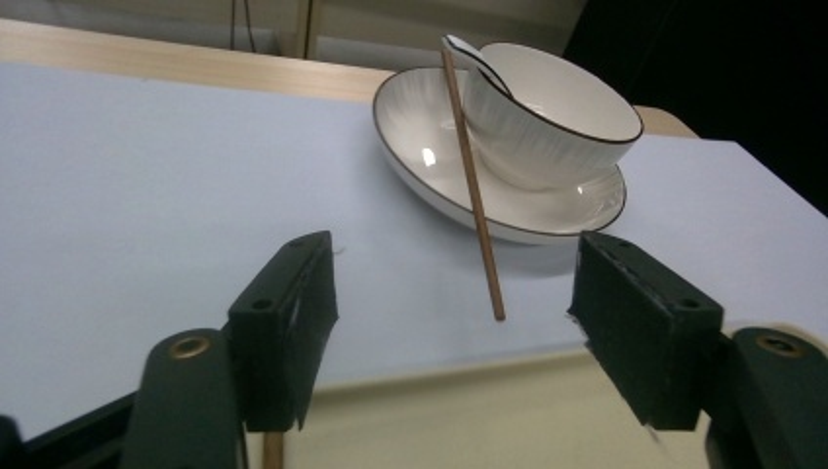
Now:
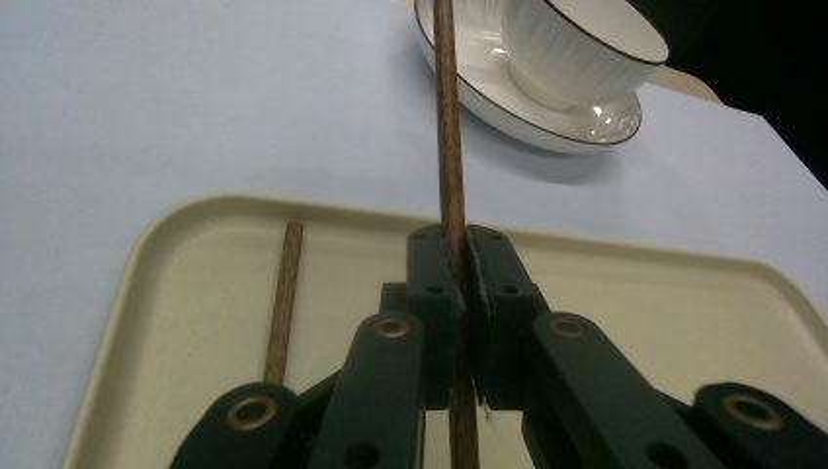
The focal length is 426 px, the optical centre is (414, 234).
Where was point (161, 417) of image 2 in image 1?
out of view
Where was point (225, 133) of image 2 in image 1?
[179, 307]
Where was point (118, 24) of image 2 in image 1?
[49, 195]
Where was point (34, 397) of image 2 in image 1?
out of view
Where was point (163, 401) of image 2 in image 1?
out of view
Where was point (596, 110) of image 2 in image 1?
[580, 189]
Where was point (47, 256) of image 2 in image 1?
out of view
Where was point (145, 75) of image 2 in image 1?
[82, 252]
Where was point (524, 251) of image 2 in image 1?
[532, 379]
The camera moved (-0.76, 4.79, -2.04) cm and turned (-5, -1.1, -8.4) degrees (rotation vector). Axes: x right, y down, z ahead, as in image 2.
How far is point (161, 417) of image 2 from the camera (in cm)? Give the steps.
Match in image 1: out of view, so can't triangulate
Depth by eye ≈ 12.5 cm
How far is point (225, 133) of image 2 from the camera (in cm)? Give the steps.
Match in image 1: (179, 307)
Lens distortion: small
Without the rotation = (179, 307) rotated by (5, 1.1, 8.4) degrees = (186, 235)
Shift in y = 235 - 133 = 102 px
Pixels from centre = 235 - 234 = 1 px
Depth = (focal length × move down - pixels from centre × move ahead) / shift = (426 × 4.79 - 1 × (-2.04)) / 102 = (2040.54 - (-2.04)) / 102 = 2042.58 / 102 = 20.0 cm
